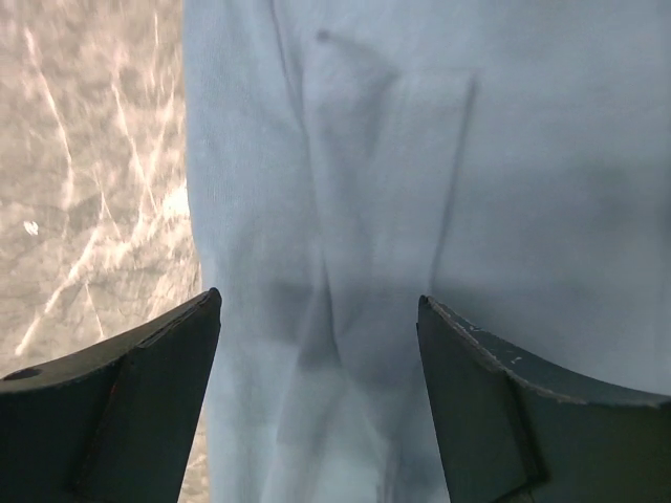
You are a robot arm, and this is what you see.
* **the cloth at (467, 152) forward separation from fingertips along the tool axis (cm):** 6.0
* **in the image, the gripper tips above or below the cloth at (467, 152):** below
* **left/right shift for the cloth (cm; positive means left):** -6.0
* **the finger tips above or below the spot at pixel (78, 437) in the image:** above
